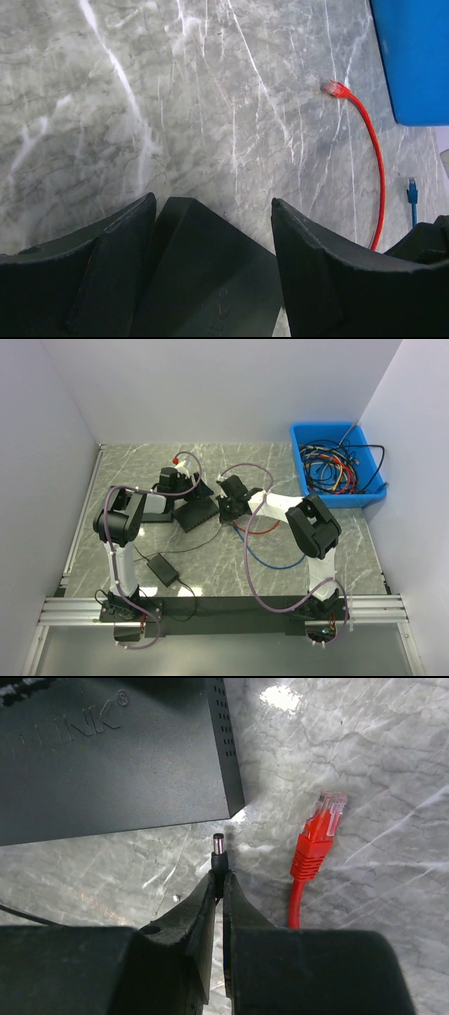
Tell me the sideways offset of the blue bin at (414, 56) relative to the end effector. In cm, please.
right 25.9

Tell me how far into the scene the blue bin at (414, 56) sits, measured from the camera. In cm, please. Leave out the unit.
36.5

